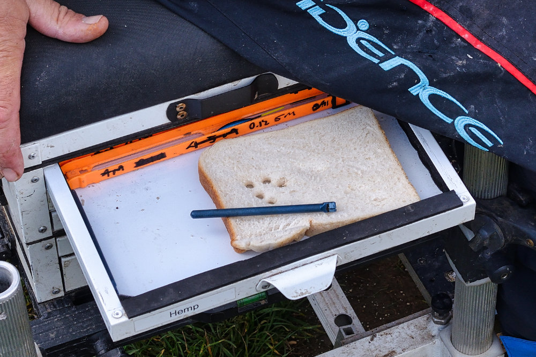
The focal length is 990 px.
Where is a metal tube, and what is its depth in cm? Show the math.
Pixel: (483, 294)
Edge pixels: (470, 354), (486, 151)
Apparent size = sqrt((486 - 470)^2 + (354 - 151)^2) = 204 px
Real size: about 17.6 cm
Distance = focal length * real size / apparent size = 990 * 17.6 / 204 = 85.4 cm
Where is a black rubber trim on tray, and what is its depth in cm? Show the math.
Pixel: (285, 255)
Edge pixels: (125, 309), (457, 196)
Apparent size = sqrt((457 - 125)^2 + (309 - 196)^2) = 351 px
Real size: about 24.4 cm
Distance = focal length * real size / apparent size = 990 * 24.4 / 351 = 68.8 cm
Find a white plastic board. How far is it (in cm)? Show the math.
Pixel: (167, 224)
Edge pixels: (97, 240), (416, 155)
Apparent size = sqrt((416 - 97)^2 + (240 - 155)^2) = 330 px
Real size: about 24.3 cm
Distance = focal length * real size / apparent size = 990 * 24.3 / 330 = 72.9 cm
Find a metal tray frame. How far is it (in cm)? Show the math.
Pixel: (253, 282)
Edge pixels: (89, 282), (471, 208)
Apparent size = sqrt((471 - 89)^2 + (282 - 208)^2) = 389 px
Real size: about 27.3 cm
Distance = focal length * real size / apparent size = 990 * 27.3 / 389 = 69.5 cm
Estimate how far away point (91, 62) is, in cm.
71.4
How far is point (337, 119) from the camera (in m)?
0.800
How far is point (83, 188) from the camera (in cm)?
74.4
